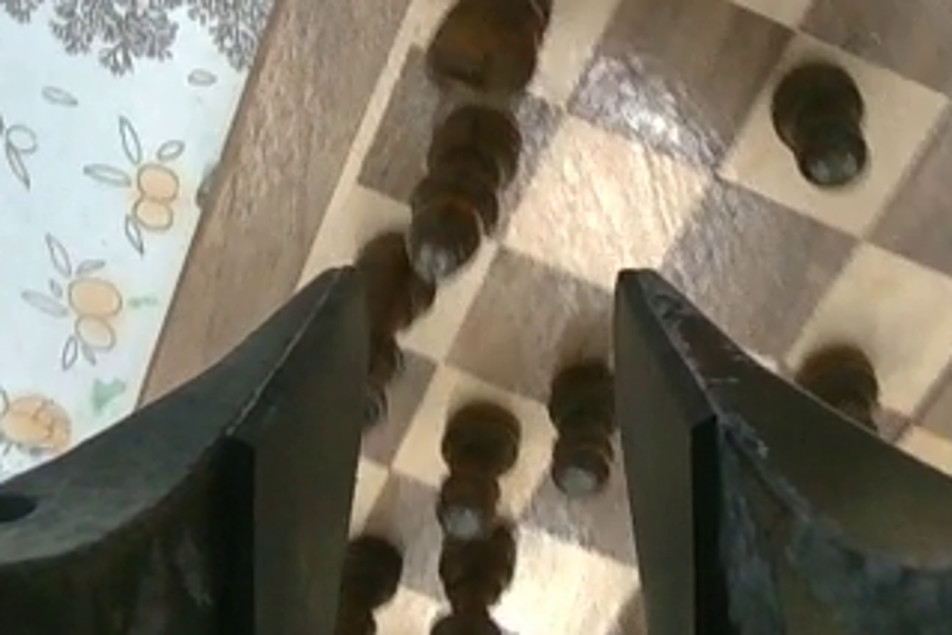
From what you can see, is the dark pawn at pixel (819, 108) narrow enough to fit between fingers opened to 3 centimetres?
Yes
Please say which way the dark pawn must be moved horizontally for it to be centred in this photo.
Left
